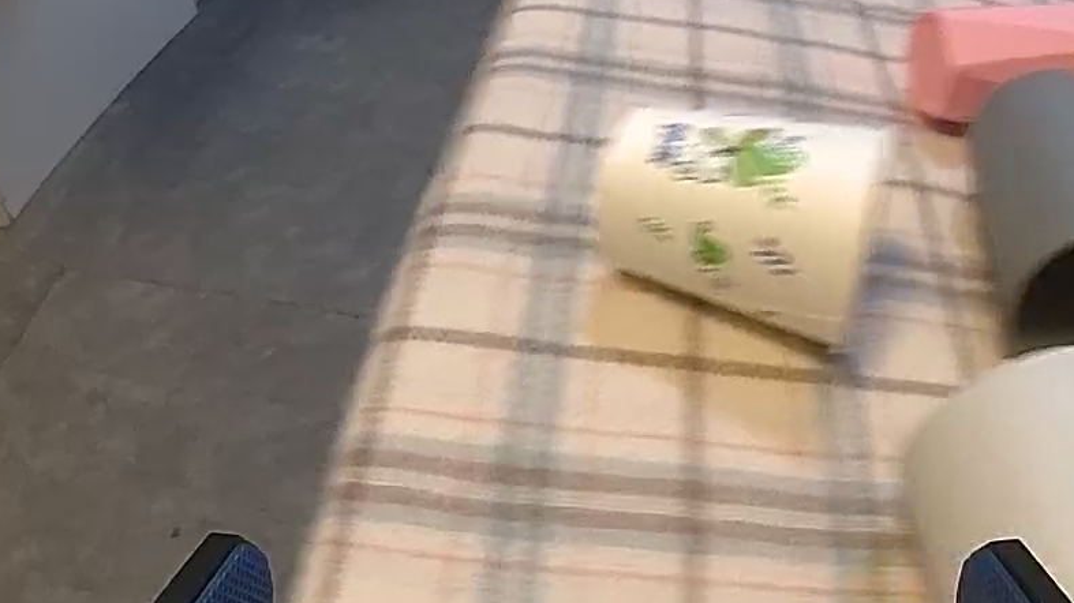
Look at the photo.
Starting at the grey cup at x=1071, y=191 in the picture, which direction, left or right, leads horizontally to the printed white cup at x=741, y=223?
Left

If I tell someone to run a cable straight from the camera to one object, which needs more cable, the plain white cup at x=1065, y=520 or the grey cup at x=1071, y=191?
The grey cup

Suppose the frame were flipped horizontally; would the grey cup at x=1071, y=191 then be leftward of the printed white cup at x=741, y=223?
Yes

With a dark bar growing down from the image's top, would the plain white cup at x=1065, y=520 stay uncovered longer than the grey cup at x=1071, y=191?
Yes

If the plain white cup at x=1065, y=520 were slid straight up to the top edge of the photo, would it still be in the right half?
Yes

